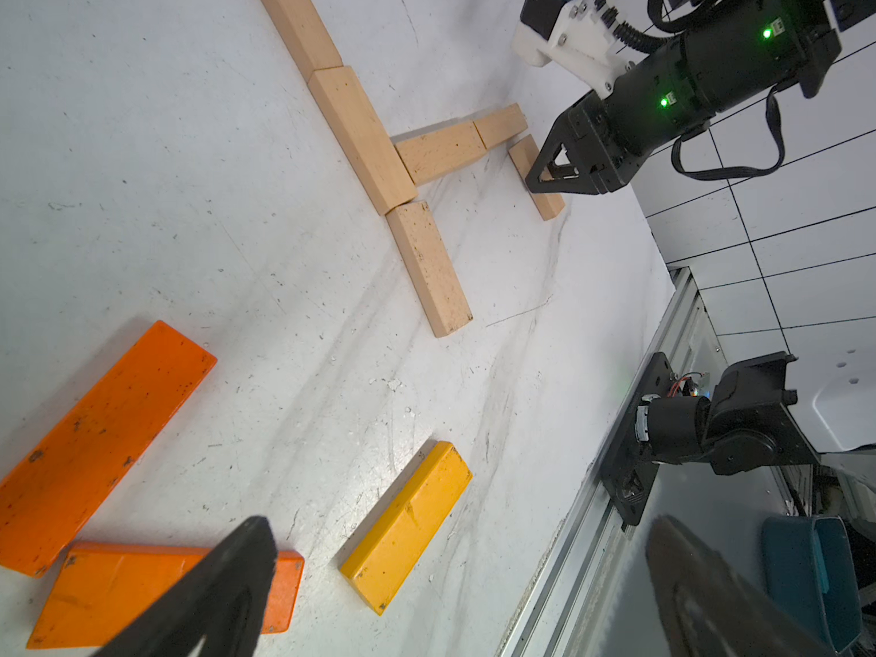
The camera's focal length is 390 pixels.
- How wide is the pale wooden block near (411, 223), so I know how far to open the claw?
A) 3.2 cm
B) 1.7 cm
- A
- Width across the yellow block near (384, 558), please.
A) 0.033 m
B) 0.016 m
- A
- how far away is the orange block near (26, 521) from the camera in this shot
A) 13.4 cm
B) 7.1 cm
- A
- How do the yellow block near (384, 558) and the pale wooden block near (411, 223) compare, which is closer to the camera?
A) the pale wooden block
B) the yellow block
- B
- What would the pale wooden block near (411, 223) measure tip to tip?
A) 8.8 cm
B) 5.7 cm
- A
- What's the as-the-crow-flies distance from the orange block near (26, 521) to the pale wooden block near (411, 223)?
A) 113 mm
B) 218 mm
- B
